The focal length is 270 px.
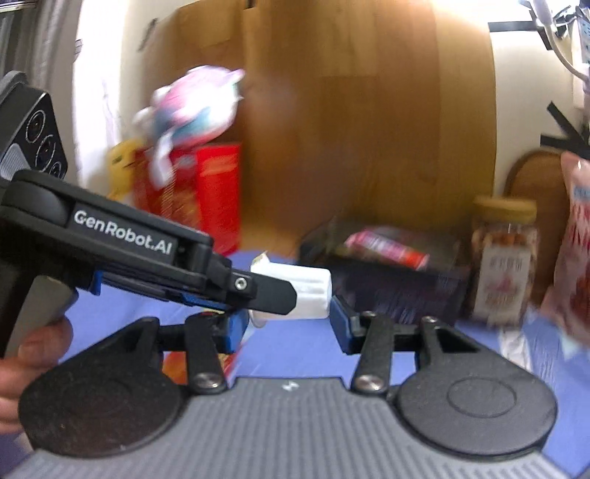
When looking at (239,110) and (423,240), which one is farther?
(239,110)

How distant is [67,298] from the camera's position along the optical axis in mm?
93

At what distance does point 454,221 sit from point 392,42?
0.896ft

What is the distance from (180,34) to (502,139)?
0.641m

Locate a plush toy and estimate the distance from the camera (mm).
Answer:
[192, 103], 350 mm

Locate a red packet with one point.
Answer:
(176, 366)

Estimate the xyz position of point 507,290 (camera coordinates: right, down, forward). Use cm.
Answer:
(25.6, 6.3, 23.8)

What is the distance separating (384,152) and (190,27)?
0.478m

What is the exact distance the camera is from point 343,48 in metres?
0.328

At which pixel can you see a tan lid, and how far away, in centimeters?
(505, 210), 23.5 centimeters

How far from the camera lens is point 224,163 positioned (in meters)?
0.429

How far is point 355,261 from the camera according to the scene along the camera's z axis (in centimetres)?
29.2

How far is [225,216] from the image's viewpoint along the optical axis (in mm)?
457

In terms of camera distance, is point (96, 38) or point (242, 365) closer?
point (242, 365)

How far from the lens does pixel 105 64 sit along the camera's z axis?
1.791ft

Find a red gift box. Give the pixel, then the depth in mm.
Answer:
(207, 195), 410 mm

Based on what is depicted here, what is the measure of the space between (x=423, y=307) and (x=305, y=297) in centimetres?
18.8

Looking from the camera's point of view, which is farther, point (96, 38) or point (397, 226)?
point (96, 38)

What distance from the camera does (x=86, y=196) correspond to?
6.9cm

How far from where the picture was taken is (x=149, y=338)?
0.072 m

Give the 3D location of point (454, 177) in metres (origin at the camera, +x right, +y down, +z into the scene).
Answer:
(0.234, -0.083, 0.329)
